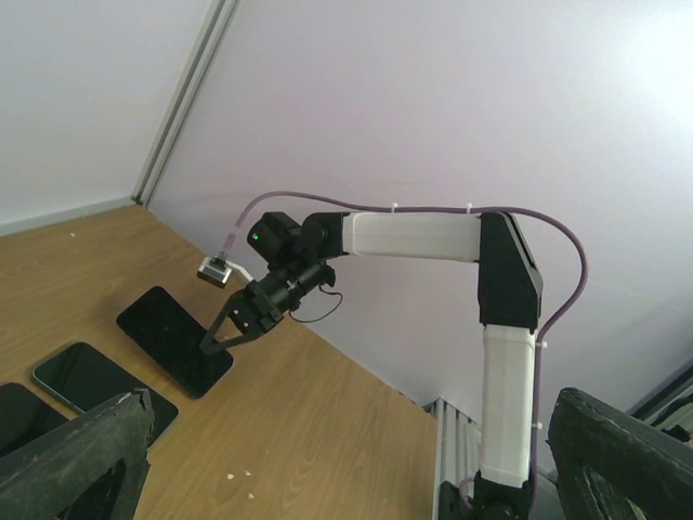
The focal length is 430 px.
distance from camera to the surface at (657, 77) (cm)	61.6
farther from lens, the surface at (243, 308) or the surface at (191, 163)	surface at (191, 163)
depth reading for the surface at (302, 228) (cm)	56.9
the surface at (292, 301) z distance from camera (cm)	58.7
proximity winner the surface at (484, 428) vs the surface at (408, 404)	surface at (484, 428)
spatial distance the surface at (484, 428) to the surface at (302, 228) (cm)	33.8
